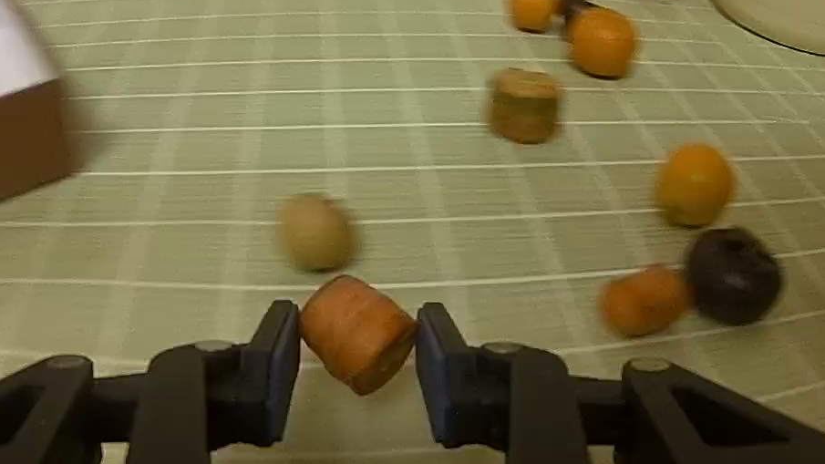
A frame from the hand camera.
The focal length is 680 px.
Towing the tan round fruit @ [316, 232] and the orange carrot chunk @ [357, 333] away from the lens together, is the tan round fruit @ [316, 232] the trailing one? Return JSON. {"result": "no"}
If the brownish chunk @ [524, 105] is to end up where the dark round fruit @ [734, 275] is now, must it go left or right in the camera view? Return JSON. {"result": "right"}
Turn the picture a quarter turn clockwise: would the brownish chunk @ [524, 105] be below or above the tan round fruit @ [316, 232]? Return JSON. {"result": "below"}
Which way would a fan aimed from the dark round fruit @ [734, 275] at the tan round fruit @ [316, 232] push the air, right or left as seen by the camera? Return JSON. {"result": "left"}
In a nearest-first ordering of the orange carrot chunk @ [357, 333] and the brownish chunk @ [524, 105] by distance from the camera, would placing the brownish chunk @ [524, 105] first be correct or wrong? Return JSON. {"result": "wrong"}
